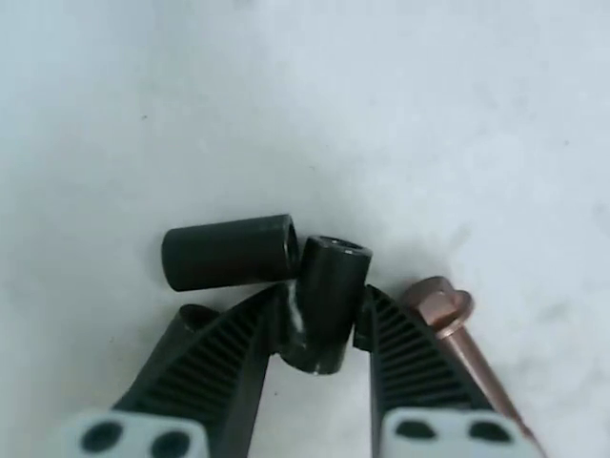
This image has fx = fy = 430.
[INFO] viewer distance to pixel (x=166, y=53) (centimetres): 13
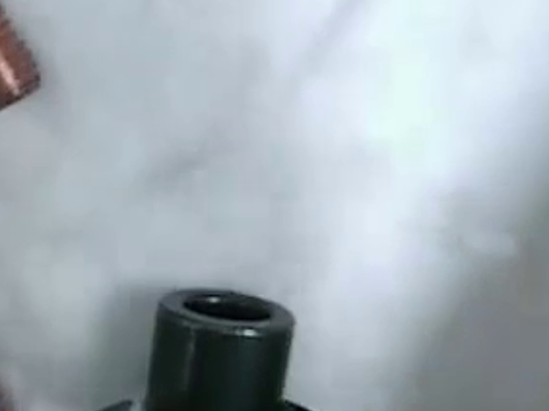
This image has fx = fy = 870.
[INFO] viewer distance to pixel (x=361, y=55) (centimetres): 13
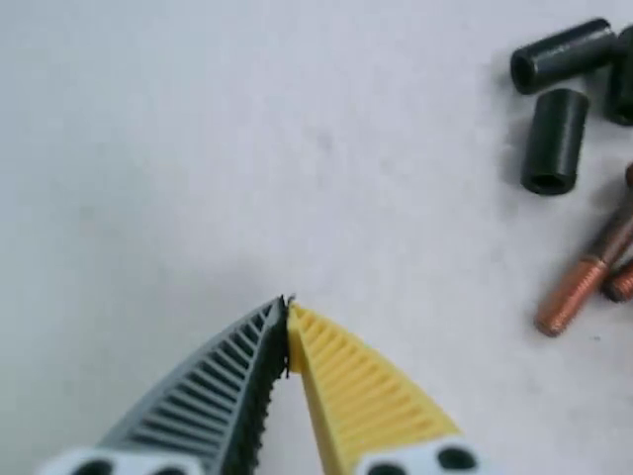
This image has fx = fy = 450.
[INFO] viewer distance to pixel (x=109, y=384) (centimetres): 19
